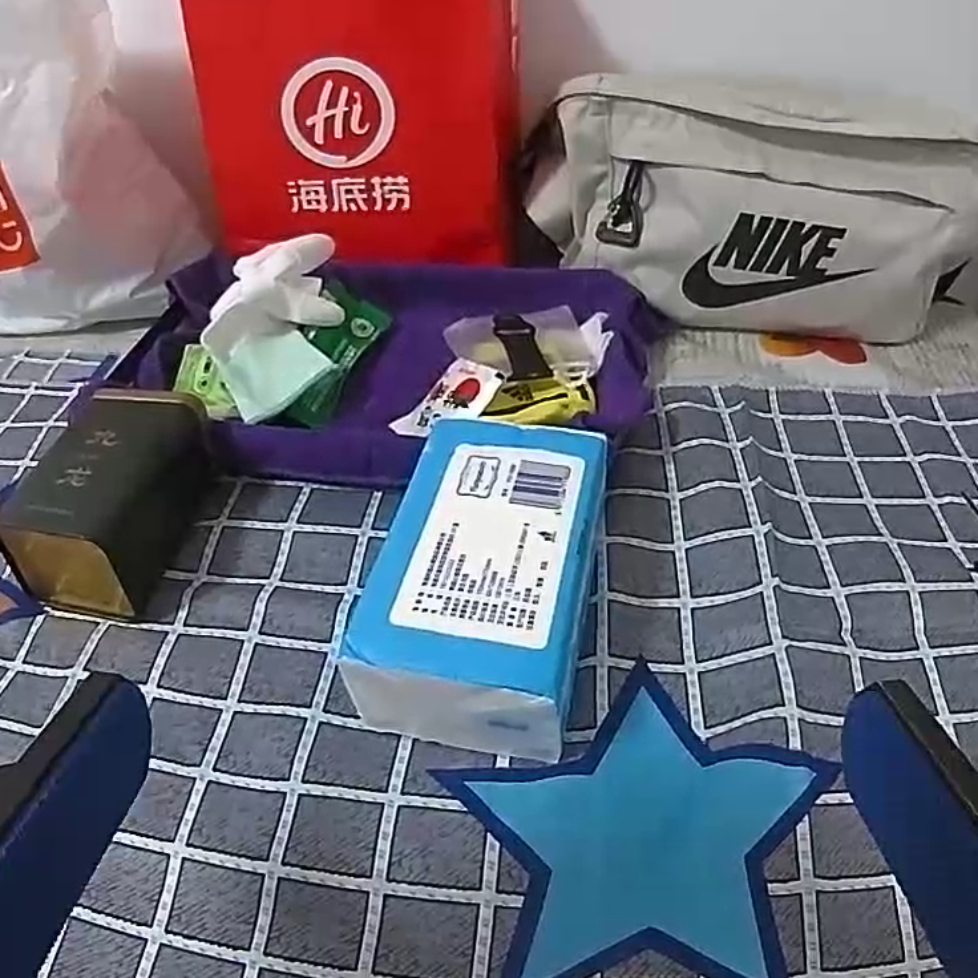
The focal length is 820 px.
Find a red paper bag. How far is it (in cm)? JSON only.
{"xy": [351, 73], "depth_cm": 52.3}
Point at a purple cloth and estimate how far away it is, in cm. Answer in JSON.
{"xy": [425, 295], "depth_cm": 60.5}
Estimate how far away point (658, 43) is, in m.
0.601
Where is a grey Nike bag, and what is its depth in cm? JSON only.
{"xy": [750, 205], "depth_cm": 53.3}
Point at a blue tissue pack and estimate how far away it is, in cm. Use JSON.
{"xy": [463, 631], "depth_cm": 31.6}
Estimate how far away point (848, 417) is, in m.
0.509
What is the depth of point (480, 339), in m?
0.541
